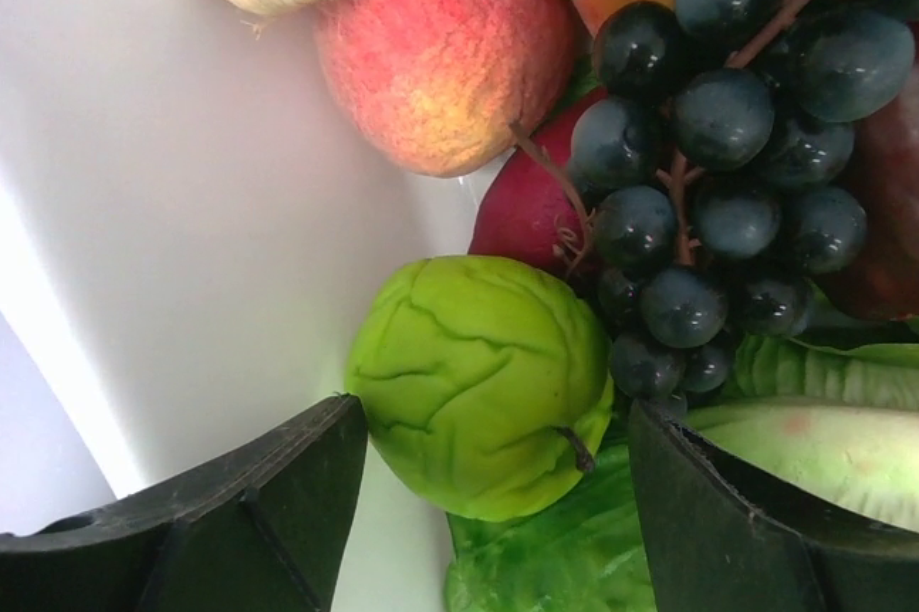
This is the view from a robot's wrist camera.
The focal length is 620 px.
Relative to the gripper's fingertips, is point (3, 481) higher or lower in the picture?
Point (3, 481) is lower in the picture.
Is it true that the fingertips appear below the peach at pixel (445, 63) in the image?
Yes.
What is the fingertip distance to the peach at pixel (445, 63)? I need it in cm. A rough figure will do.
About 8 centimeters from the peach at pixel (445, 63).
